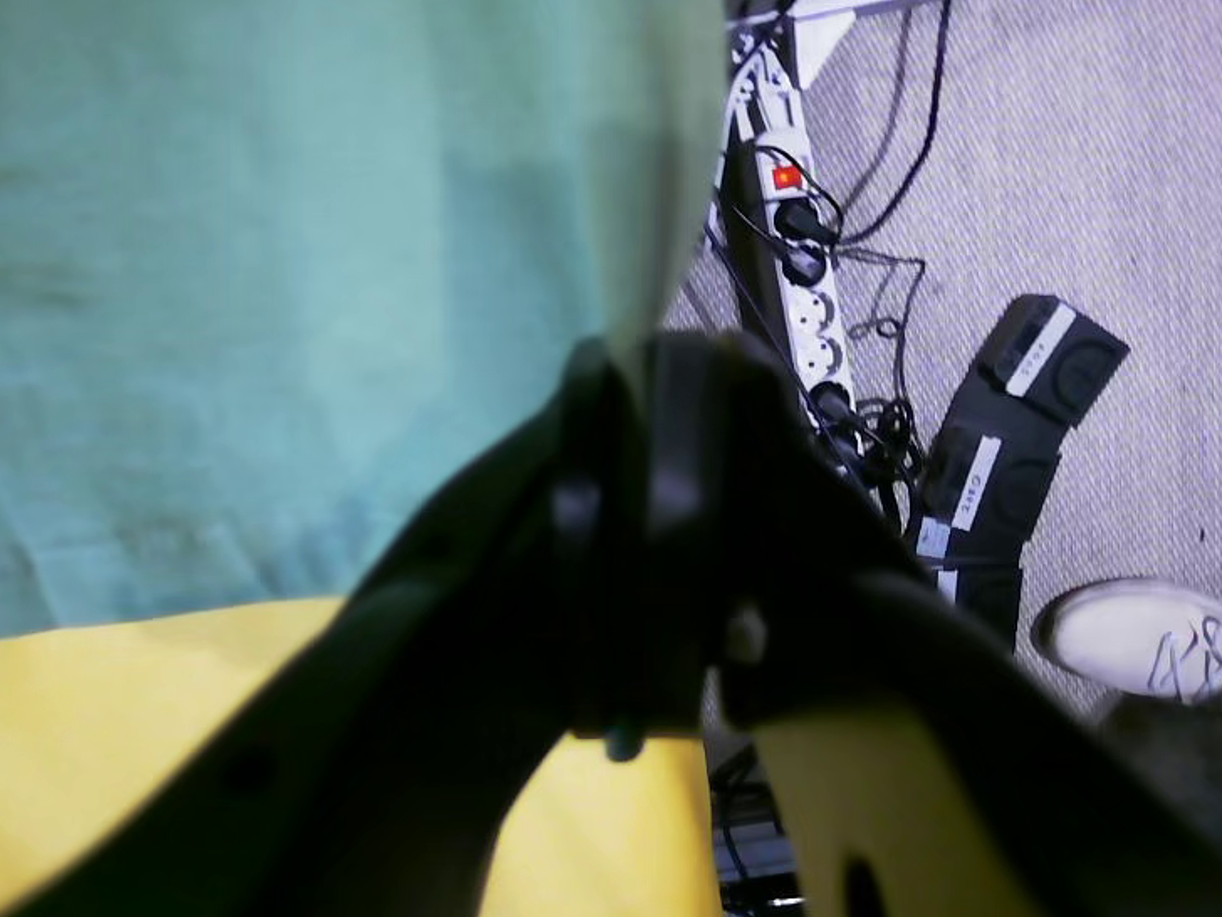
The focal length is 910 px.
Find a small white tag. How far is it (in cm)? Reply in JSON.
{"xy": [1065, 313], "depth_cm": 90.3}
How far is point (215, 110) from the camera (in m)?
0.171
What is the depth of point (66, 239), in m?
0.173
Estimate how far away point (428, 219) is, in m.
0.173
